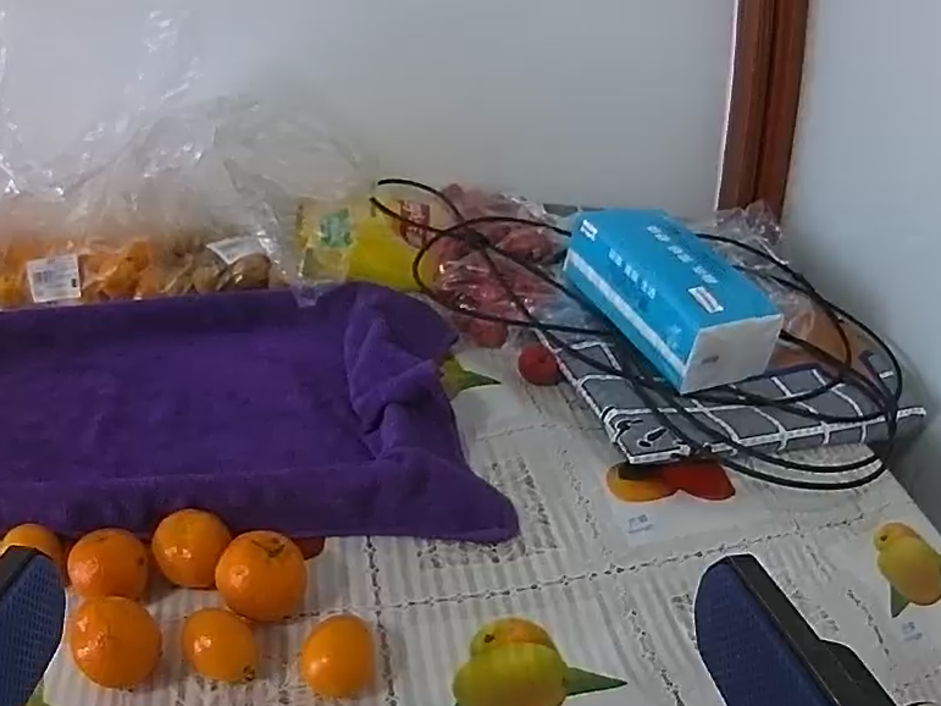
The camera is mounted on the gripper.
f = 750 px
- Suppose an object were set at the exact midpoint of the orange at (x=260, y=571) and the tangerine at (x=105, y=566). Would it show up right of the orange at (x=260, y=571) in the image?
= no
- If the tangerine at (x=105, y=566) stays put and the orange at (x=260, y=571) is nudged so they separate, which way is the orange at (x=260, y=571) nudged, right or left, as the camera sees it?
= right
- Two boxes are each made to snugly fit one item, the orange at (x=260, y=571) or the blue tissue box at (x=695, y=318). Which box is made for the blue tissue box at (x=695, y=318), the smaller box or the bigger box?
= the bigger box
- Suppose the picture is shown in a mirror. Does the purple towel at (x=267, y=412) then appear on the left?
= no
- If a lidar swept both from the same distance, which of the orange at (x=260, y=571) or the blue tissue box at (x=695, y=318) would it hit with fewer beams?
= the orange
